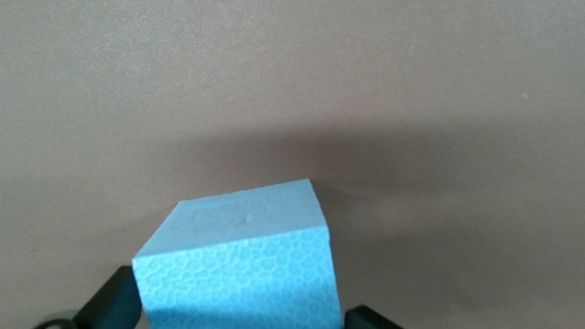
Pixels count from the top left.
Estimate depth: the sky-blue block at pixel column 234, row 273. Give it in centimetres. Round it.
12
Estimate the sideways and vertical offset of the sky-blue block at pixel column 234, row 273 from the gripper's line of sight. Give it in centimetres. Round it. Positive means right and up.
[0, 2]
